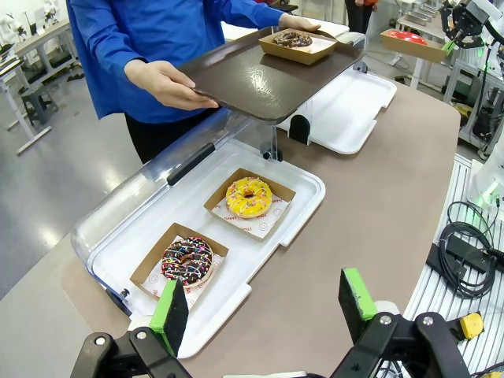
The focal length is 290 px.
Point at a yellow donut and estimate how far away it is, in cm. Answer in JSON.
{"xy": [249, 197], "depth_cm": 57.8}
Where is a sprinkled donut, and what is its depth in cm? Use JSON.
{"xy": [186, 263], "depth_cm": 47.3}
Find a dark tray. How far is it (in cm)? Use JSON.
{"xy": [261, 86], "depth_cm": 49.1}
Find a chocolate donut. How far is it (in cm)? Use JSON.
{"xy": [291, 38], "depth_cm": 58.4}
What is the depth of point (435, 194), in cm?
59.0
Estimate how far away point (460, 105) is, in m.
1.953
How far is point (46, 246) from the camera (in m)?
1.521
